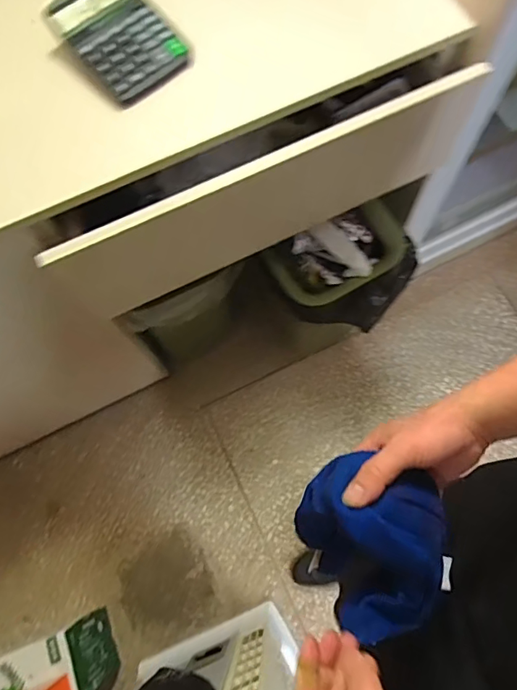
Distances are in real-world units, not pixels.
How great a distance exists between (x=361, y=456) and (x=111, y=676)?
1110 mm

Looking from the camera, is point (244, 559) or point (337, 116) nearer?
point (337, 116)

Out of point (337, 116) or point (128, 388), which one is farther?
point (128, 388)

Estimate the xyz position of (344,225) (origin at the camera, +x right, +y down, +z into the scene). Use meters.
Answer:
(0.164, -0.225, 0.909)

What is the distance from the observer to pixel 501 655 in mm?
503

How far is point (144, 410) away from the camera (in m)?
1.283

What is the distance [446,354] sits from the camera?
1.299 metres

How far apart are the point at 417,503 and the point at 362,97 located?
0.582 m

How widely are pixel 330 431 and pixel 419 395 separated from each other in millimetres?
257

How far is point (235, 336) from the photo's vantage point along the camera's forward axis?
1.332 meters

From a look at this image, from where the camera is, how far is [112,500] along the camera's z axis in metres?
1.244

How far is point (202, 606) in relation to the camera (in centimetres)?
113.7

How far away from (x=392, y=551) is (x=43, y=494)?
113.9 cm

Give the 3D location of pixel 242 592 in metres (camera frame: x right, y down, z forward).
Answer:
(-0.038, 0.585, 1.134)

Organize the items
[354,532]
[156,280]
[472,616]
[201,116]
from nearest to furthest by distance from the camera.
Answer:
[354,532]
[472,616]
[201,116]
[156,280]

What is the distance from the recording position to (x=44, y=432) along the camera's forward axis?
1.305m

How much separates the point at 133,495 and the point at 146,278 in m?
0.561

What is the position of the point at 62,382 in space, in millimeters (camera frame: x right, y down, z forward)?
(-484, 92, 1204)

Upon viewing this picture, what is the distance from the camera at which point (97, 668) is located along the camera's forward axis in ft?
3.319

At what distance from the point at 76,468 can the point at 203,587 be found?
447 millimetres

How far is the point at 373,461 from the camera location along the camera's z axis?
0.382 metres

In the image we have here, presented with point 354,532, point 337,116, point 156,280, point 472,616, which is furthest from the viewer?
point 156,280

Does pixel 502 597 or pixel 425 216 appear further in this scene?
pixel 425 216
